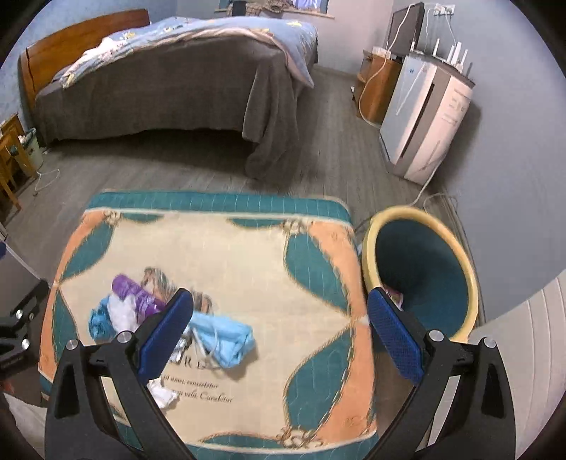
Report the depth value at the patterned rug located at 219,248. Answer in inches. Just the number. 11.9
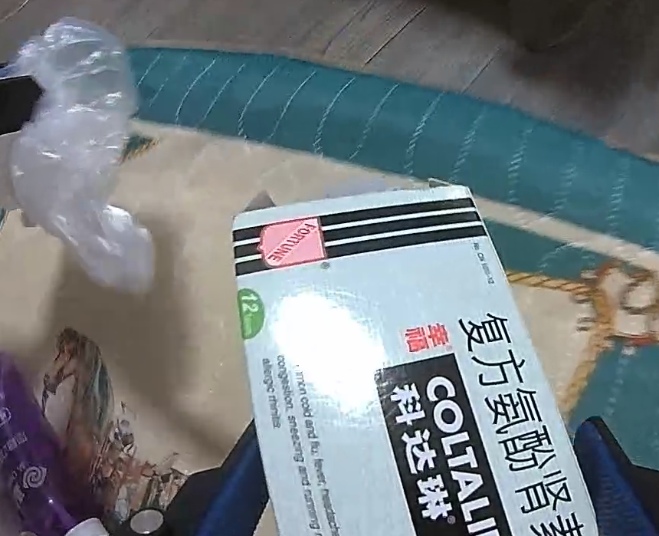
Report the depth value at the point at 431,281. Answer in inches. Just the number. 4.5
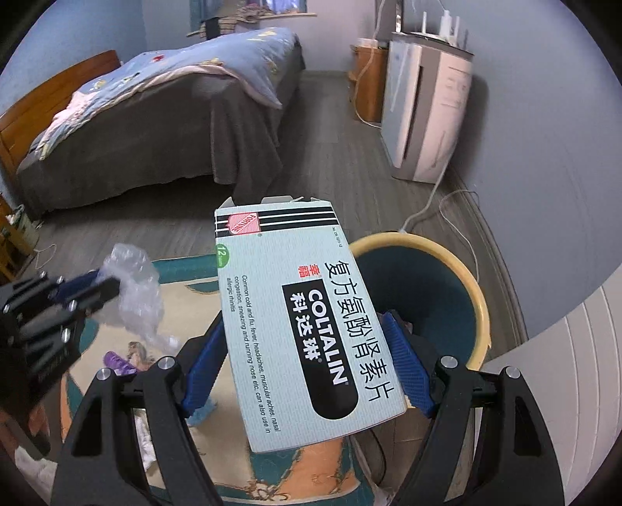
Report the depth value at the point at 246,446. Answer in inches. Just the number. 8.2
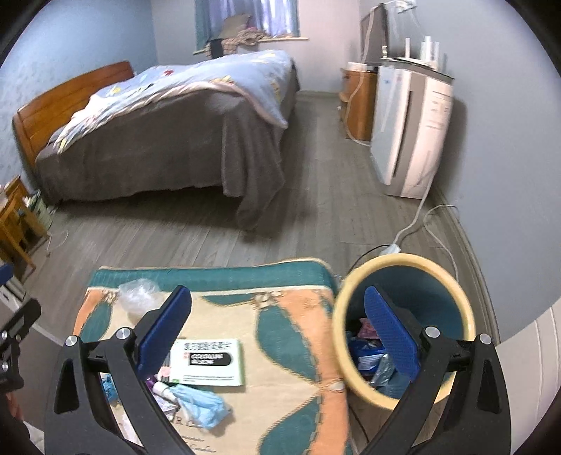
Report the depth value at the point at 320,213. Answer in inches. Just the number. 32.1
